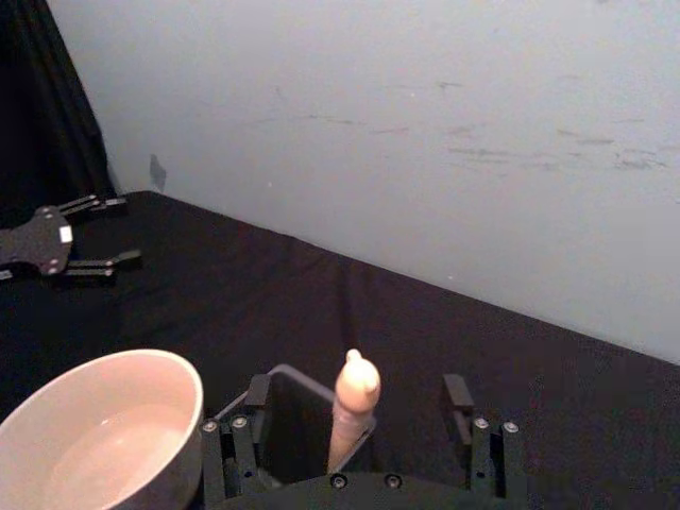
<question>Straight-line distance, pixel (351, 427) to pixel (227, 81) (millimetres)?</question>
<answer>523 mm.</answer>
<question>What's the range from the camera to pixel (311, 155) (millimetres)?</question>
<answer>528 mm.</answer>
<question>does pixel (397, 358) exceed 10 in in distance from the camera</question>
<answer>Yes.</answer>
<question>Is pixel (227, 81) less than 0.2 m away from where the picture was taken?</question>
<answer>No.</answer>
